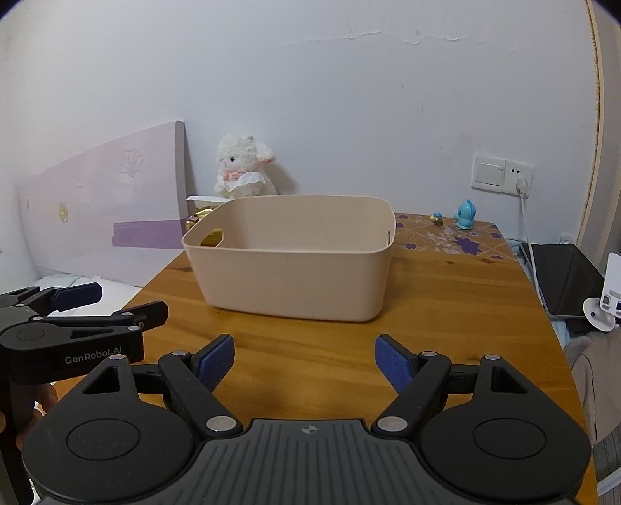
farther target (the point at (x=125, y=406), the point at (x=164, y=327))	the point at (x=164, y=327)
depth order the point at (x=323, y=293) vs the point at (x=189, y=230) - farther	the point at (x=189, y=230)
far object the point at (x=82, y=425) vs the point at (x=180, y=363)	the point at (x=180, y=363)
estimated depth of the point at (x=531, y=238)	64 cm
the point at (x=531, y=238) distance from the point at (x=189, y=230)	84 cm
estimated 3D distance, the point at (x=164, y=327) to the point at (x=82, y=425)	41 cm
